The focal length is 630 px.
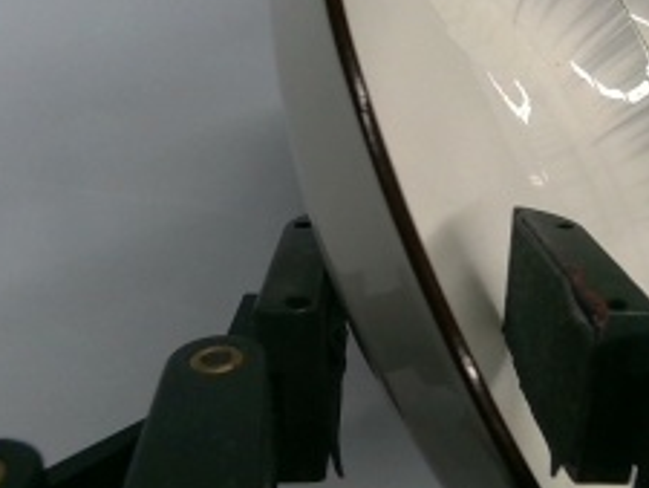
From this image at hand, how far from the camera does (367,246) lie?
0.231 feet

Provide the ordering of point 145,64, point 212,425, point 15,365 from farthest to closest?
point 145,64
point 15,365
point 212,425

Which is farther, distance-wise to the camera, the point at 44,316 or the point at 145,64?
the point at 145,64

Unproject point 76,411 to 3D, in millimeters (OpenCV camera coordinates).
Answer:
(-52, 35, 137)

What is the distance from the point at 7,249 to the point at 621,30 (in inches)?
7.77

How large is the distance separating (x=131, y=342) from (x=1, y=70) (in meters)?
0.071

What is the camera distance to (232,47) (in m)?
0.177

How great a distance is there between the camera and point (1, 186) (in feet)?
0.475

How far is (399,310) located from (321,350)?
0.014 meters

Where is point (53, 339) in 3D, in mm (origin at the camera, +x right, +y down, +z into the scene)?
(-58, 20, 140)

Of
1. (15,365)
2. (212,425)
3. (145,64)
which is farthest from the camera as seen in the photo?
(145,64)

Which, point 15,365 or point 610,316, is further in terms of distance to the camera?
point 15,365

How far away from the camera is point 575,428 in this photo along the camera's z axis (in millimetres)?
75

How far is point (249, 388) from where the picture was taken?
0.067 meters

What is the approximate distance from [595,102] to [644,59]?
0.027 metres

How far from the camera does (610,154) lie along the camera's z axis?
7.89 inches

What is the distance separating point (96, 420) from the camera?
0.453ft

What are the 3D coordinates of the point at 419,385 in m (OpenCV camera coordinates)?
(0.011, 0.016, 0.072)

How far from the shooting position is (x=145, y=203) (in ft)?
0.511

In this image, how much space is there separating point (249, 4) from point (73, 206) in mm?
79

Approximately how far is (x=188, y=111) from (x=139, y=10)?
3.1cm

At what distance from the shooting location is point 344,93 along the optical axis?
0.221 feet
